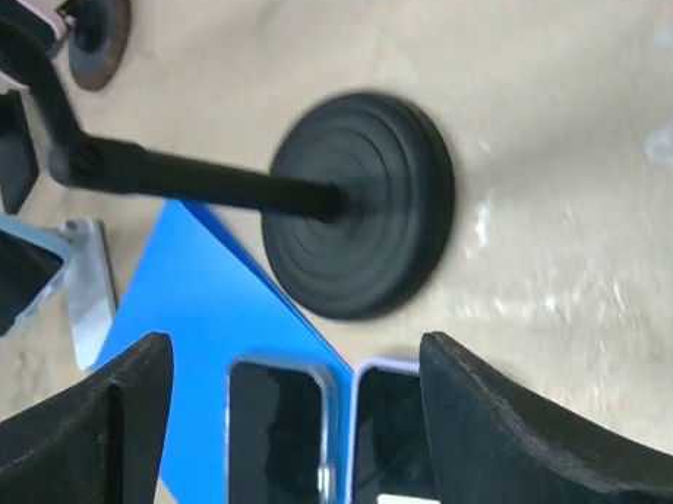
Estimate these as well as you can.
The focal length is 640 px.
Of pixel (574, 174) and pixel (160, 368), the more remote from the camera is pixel (574, 174).
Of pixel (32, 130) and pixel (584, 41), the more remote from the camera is pixel (32, 130).
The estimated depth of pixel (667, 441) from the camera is 21.7 cm.
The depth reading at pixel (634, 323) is 22.7 cm.
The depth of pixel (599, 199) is 23.8 cm.
